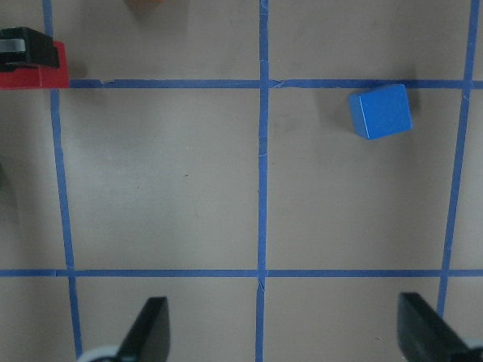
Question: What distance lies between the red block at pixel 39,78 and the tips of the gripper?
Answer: About 35.8 centimeters.

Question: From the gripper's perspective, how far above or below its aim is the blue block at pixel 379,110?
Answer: Up: 9.1 centimeters.

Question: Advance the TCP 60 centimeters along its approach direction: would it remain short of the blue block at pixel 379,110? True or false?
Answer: False.

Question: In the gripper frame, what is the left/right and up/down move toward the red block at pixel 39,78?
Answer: Left: 23.3 centimeters, then up: 12.4 centimeters.

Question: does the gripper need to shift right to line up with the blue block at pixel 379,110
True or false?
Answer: True.

